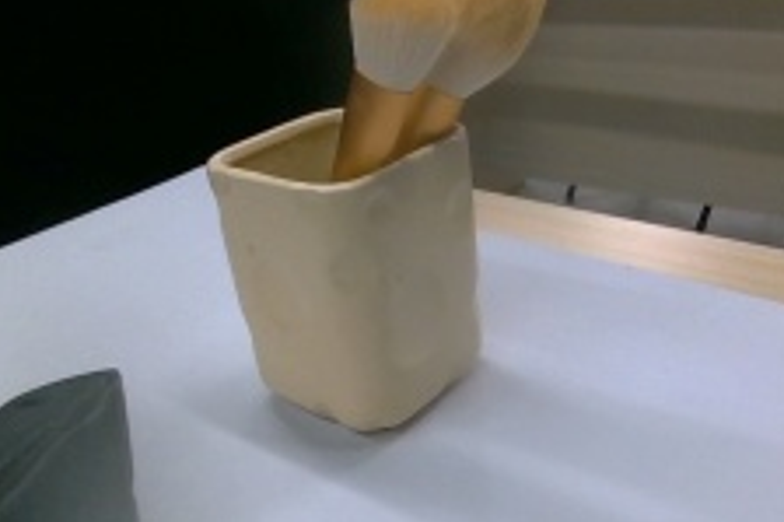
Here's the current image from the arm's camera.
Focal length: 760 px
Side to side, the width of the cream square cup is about 9.6 cm.
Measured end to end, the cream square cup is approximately 13.9 cm.
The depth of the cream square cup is 26.1 cm.
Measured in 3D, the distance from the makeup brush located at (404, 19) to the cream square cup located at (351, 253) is 7.7 cm.
